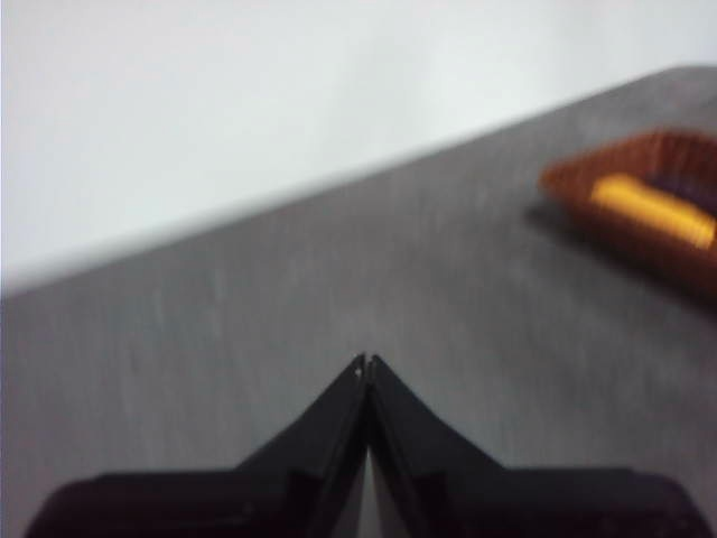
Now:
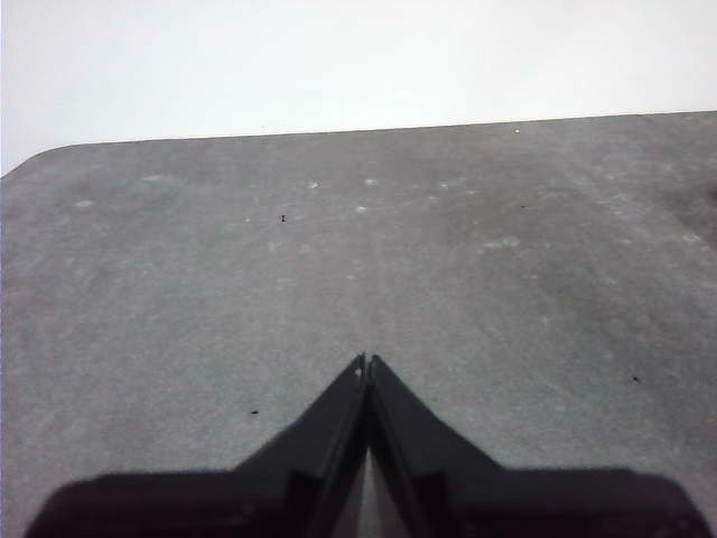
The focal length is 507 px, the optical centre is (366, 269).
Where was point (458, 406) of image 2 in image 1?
out of view
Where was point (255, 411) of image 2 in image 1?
out of view
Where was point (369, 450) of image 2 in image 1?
on the gripper
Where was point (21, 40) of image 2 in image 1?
out of view
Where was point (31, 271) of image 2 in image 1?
out of view
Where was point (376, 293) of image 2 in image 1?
hidden
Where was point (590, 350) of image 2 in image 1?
hidden
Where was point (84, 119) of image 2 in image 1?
out of view
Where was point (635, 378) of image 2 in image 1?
hidden
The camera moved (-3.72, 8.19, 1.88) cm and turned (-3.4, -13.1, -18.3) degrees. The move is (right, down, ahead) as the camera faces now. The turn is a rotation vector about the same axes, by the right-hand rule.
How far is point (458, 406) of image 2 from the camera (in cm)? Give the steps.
Match in image 1: out of view, so can't triangulate
Depth by eye ≈ 28.1 cm
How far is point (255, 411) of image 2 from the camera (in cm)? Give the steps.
Match in image 1: out of view, so can't triangulate
Depth by eye ≈ 28.2 cm
